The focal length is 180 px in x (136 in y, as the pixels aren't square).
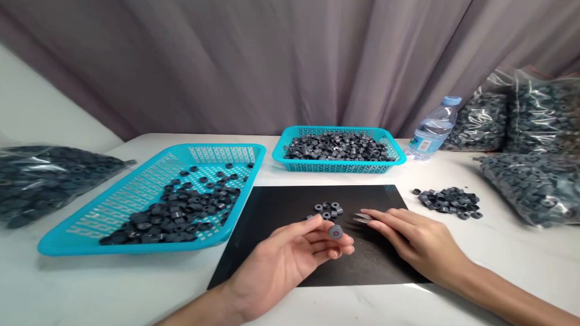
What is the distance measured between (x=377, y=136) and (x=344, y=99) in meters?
0.160

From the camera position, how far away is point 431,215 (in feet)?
0.865

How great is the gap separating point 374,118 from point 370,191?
30.5cm

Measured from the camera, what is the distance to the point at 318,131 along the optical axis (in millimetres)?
491

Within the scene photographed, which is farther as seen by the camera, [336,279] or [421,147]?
[421,147]

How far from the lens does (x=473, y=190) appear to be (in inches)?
11.72

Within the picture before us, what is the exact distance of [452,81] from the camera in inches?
13.80

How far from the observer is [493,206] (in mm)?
262

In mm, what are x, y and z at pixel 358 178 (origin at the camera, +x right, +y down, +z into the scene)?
(150, 44, 365)

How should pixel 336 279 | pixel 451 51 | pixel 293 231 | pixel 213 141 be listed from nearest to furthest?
pixel 293 231 → pixel 336 279 → pixel 451 51 → pixel 213 141

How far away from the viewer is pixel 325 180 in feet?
1.220

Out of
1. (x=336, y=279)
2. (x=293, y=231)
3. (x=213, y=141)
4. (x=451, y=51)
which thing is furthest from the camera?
(x=213, y=141)

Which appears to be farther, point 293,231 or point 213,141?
point 213,141

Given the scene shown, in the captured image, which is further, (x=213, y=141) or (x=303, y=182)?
(x=213, y=141)

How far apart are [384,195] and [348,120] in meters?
0.302

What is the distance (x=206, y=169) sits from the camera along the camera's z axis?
44.8 centimetres

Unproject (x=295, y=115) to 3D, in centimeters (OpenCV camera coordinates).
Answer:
(1.8, -17.7, 50.5)

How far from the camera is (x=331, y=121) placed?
0.495 m

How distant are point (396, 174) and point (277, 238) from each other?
0.323 m

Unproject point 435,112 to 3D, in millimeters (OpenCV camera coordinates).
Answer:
(310, -146, 328)

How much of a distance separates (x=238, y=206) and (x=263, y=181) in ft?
0.411

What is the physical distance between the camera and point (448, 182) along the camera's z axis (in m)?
0.323

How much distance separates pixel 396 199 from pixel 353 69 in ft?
1.281
